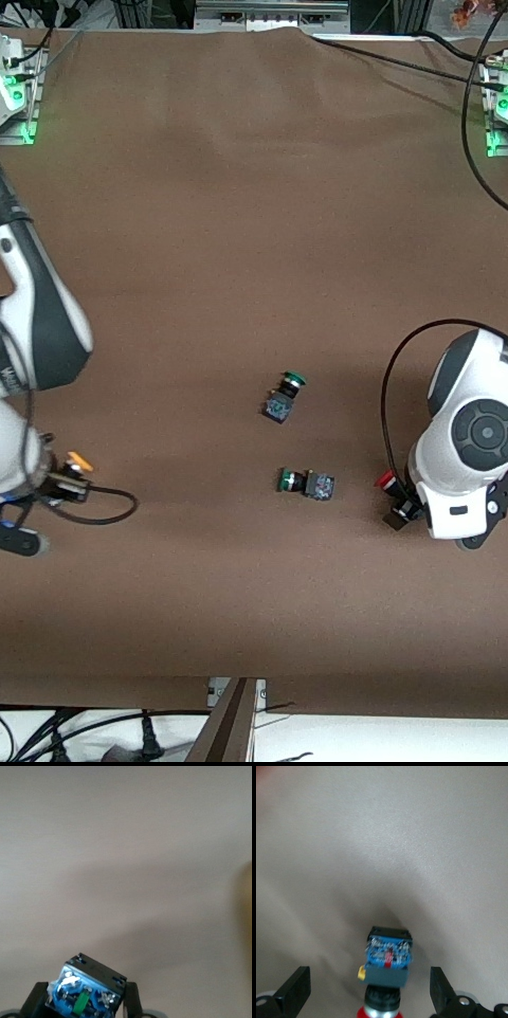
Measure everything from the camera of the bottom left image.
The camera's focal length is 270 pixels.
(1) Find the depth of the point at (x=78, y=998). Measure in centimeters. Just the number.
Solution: 12.9
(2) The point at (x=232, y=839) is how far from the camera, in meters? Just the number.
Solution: 0.265
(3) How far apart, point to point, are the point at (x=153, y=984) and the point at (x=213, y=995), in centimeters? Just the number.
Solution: 6.3
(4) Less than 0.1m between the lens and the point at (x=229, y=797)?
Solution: no
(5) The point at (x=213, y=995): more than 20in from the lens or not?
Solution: no
